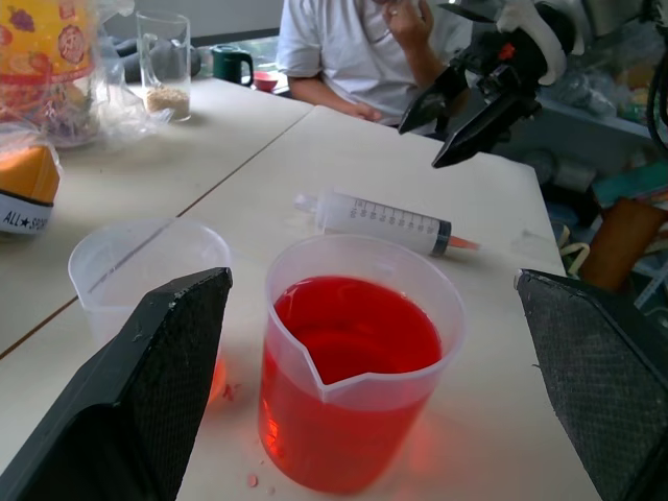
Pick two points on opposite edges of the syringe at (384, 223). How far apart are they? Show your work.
Actual size ~ 19.1 cm
Endpoints: (295, 204), (478, 244)
Size in pixels = sqrt((478 - 295)**2 + (244 - 204)**2) = 187 px
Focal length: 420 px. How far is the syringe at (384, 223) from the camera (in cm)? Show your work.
Depth = focal length * actual size / size in pixels = 420 * 19.1 / 187 = 42.9 cm
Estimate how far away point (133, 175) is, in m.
0.434
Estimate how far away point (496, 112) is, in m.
0.301
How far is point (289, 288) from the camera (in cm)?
21.5
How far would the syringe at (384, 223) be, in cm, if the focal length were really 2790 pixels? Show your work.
Depth = focal length * actual size / size in pixels = 2790 * 19.1 / 187 = 285.0 cm
